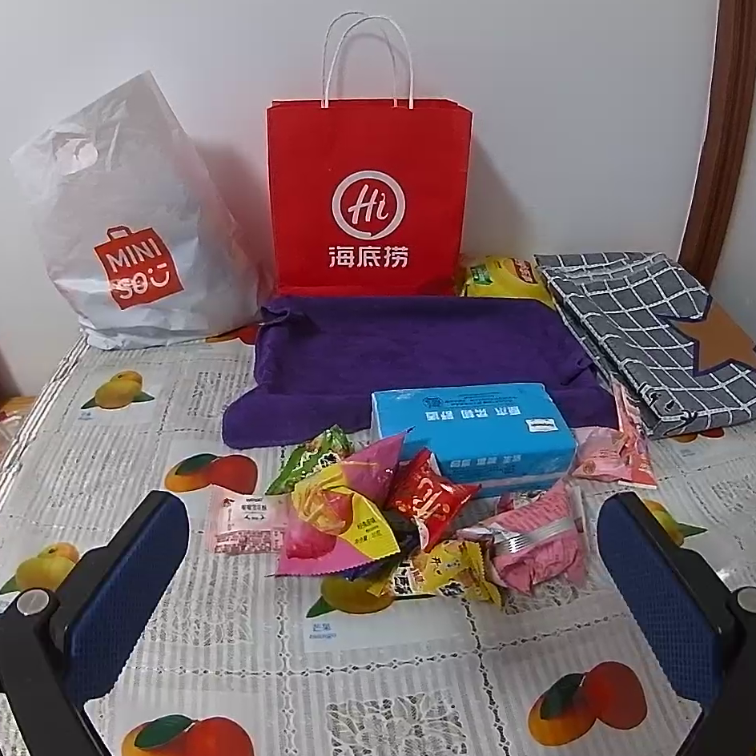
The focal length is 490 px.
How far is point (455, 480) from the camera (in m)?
0.366
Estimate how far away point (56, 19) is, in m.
0.419
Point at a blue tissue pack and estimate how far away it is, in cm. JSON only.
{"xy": [503, 436], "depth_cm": 36.8}
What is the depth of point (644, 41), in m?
0.554
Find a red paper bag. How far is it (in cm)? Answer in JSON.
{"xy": [364, 176], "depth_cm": 52.9}
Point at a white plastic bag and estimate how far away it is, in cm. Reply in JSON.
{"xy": [138, 234], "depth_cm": 47.2}
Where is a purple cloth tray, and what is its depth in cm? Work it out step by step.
Location: (324, 353)
Edge pixels: (254, 373), (585, 353)
Size in pixels = √((585 - 254)² + (373 - 353)²) = 332 px
Physical size ≈ 34.9 cm
Distance = focal length · physical size / size in pixels = 490 · 34.9 / 332 = 51.5 cm
